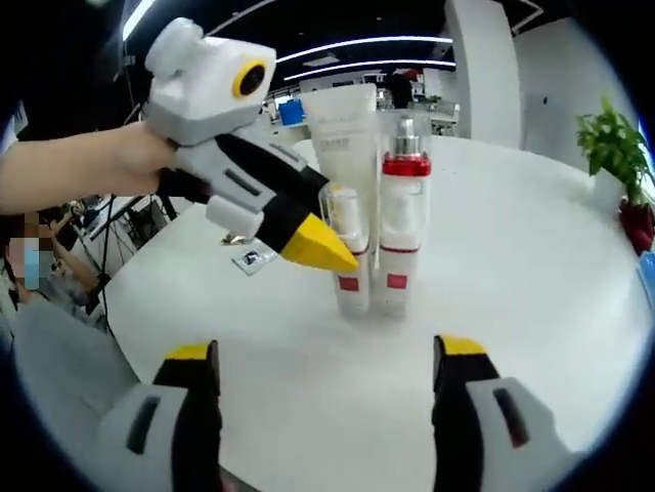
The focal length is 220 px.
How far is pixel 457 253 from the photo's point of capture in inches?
8.98

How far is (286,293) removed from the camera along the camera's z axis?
230 millimetres

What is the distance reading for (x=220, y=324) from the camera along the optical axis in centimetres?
20.6

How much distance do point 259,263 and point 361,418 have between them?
22.4 centimetres

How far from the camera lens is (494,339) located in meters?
0.133

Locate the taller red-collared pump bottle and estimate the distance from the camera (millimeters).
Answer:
(401, 220), 127 millimeters

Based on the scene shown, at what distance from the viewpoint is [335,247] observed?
0.409 ft

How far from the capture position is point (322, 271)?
24.9cm

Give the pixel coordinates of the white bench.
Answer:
(512, 267)

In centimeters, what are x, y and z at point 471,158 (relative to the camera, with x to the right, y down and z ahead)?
(45.2, -26.9, 51.5)

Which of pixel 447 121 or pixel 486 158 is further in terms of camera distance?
pixel 447 121

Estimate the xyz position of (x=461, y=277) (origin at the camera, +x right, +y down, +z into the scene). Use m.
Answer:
(0.148, 0.035, 0.199)

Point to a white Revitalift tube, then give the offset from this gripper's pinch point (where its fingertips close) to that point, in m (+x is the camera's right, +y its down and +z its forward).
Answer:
(343, 128), offset (0.002, -0.144, 0.019)

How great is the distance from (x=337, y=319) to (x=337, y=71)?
19.890 ft

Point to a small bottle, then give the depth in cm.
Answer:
(351, 295), 16.7 cm

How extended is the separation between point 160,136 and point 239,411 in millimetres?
207

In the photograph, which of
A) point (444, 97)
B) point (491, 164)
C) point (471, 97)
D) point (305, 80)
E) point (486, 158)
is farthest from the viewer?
point (305, 80)

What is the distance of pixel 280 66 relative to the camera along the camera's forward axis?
391.4 centimetres

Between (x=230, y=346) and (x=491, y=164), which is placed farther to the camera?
(x=491, y=164)

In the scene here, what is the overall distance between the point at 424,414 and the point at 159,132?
25.3 cm

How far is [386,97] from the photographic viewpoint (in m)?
3.384
